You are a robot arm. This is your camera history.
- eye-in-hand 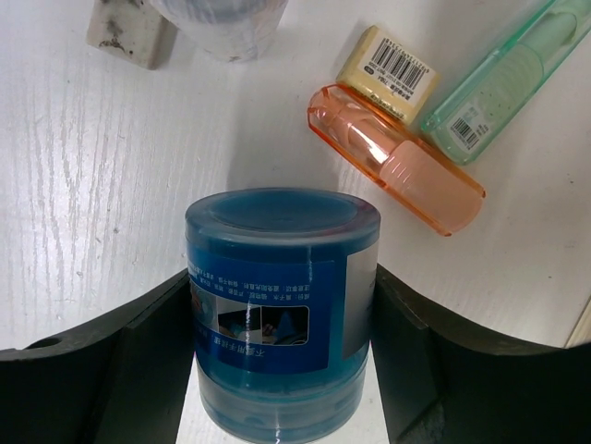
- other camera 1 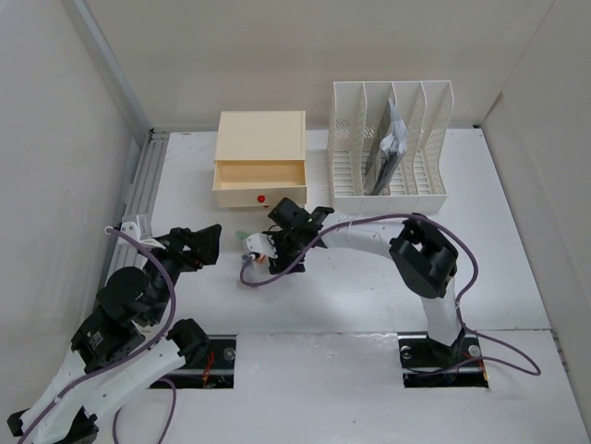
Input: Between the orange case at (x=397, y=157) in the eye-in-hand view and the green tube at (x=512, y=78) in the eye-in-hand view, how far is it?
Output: About 5 cm.
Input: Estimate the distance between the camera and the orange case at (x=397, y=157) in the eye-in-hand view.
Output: 14 cm or so.
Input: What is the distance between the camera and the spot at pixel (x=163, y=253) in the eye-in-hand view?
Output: The spot at pixel (x=163, y=253) in the eye-in-hand view sits about 16 cm away.
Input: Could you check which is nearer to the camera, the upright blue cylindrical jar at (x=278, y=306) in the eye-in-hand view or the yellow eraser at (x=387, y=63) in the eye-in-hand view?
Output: The upright blue cylindrical jar.
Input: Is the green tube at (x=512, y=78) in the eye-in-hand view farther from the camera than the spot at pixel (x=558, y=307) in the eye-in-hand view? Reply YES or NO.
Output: NO
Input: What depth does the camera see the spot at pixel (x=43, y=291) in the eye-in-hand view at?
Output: I'd estimate 15 cm.
